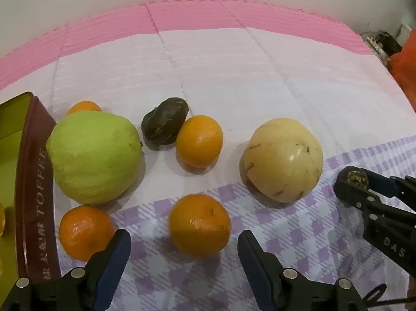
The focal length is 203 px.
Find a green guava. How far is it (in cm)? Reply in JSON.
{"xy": [93, 156], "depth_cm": 10.5}
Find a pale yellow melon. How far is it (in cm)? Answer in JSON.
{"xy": [283, 160], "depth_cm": 11.9}
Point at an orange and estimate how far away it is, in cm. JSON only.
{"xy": [199, 225], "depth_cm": 11.6}
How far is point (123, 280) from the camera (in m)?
0.132
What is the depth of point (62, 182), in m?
0.107
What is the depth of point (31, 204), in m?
0.117
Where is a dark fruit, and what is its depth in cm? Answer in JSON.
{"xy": [164, 127], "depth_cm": 14.5}
